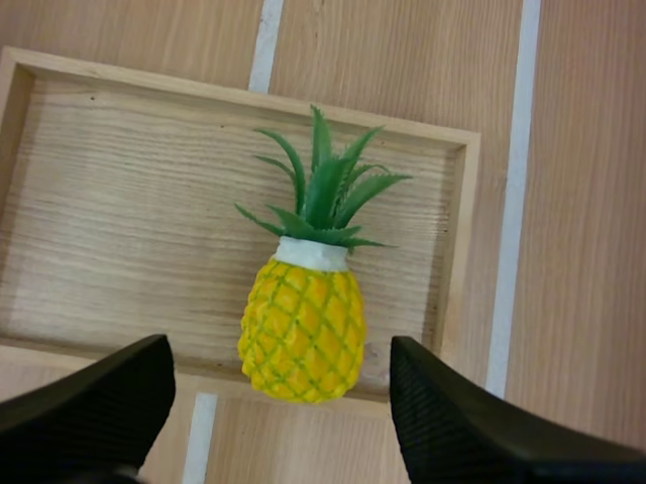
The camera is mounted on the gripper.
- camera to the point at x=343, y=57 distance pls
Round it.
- 9 inches
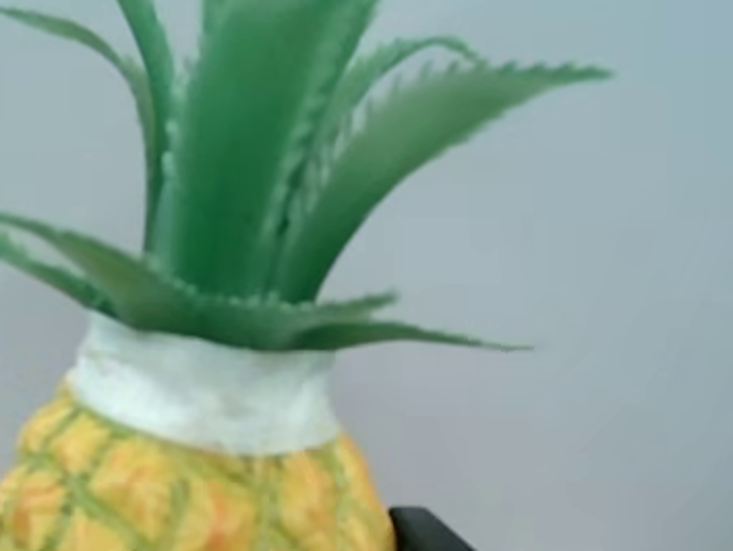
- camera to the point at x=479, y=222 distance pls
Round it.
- 13 inches
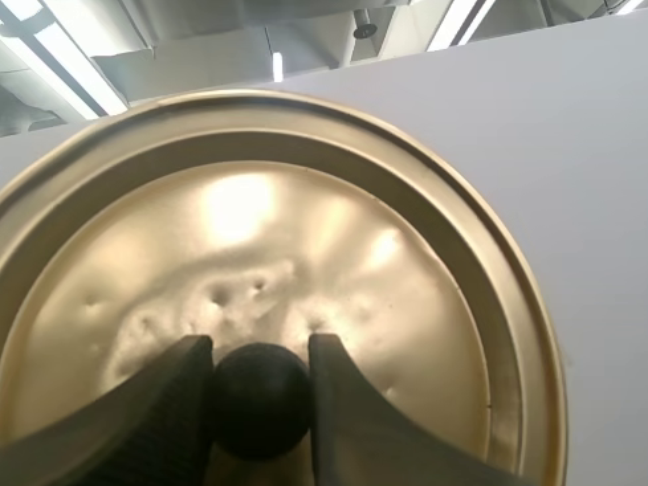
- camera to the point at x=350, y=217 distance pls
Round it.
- 6 inches
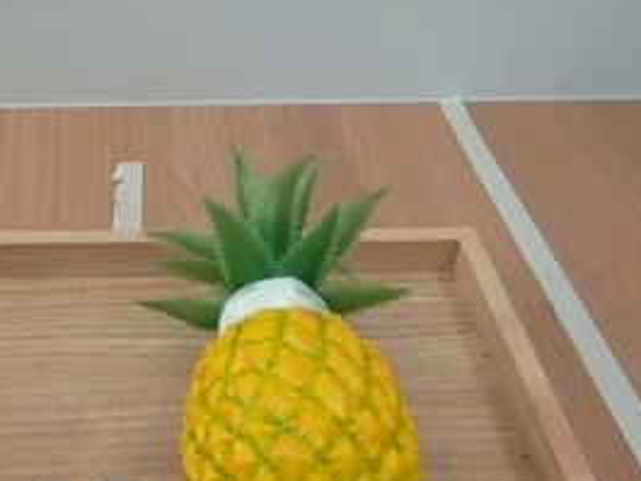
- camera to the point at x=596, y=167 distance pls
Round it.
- 18 inches
